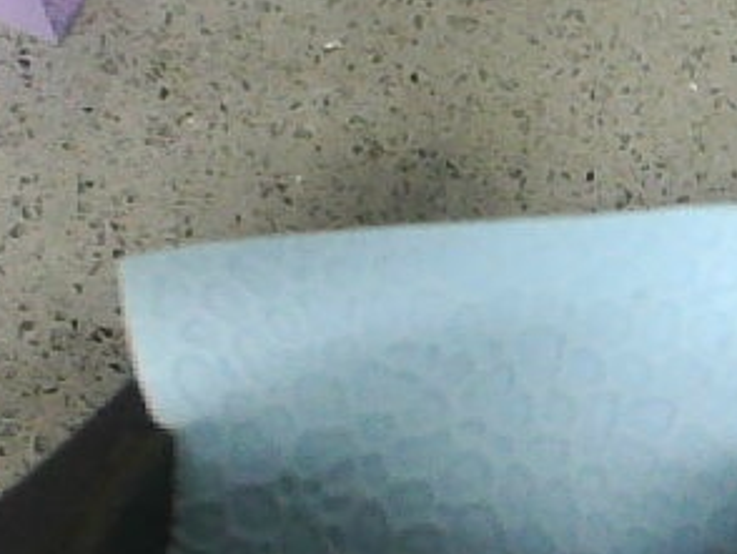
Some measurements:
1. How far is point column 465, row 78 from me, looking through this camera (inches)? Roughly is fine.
Somewhere near 11 in.
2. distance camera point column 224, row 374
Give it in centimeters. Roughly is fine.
About 10 cm from the camera.
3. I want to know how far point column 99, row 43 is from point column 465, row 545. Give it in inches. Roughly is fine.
That's roughly 8 in.
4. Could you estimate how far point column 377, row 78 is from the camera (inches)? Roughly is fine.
Depth: 11 in.
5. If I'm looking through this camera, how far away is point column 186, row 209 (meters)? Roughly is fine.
I'd estimate 0.27 m.
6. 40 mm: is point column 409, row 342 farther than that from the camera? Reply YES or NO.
YES
